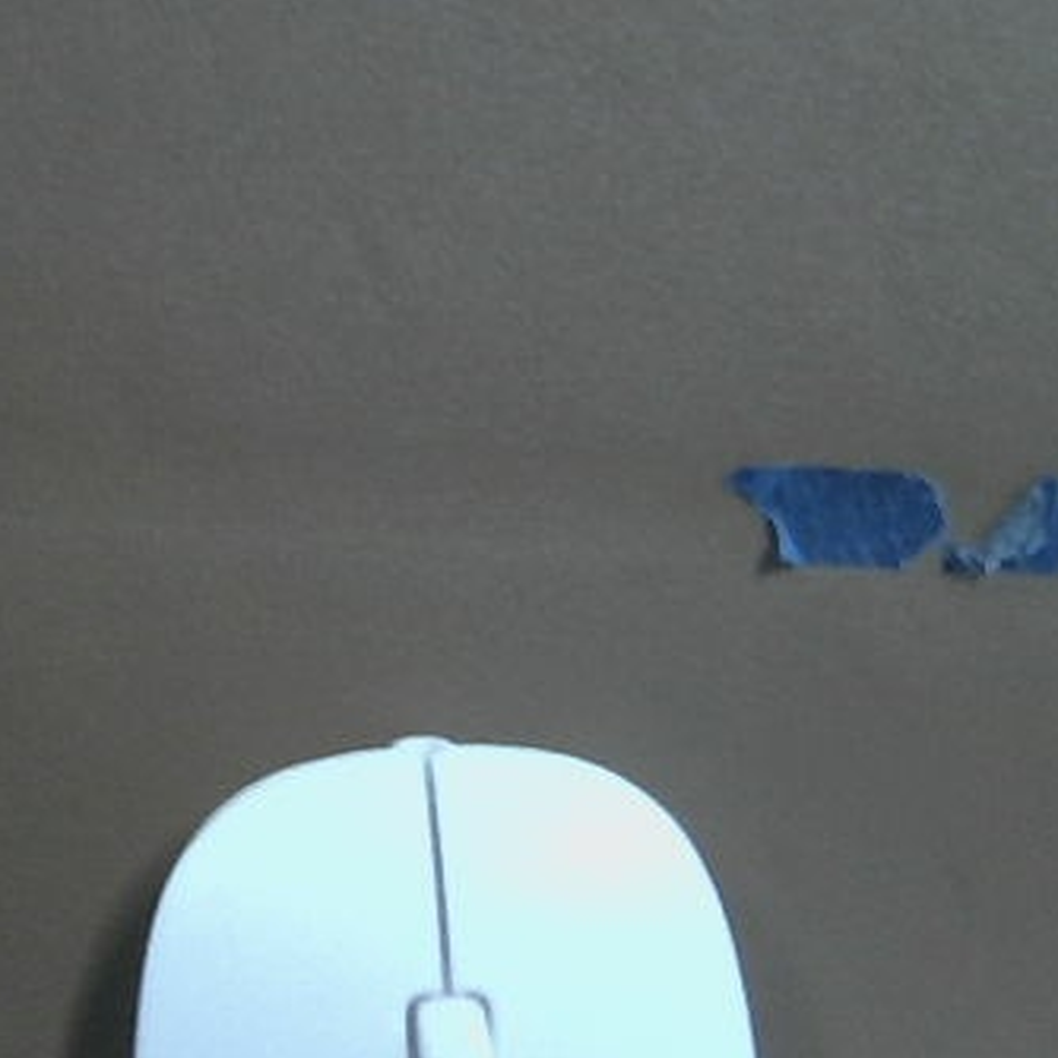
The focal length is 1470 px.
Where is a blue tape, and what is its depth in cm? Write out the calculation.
Pixel: (847, 517)
Opposite edges: (760, 514), (944, 520)
Size in pixels = sqrt((944 - 760)^2 + (520 - 514)^2) = 184 px
Physical size: about 1.9 cm
Distance = focal length * physical size / size in pixels = 1470 * 1.9 / 184 = 15.2 cm
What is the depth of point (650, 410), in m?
0.144
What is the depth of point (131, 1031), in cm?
14.7
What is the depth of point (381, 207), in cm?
14.1
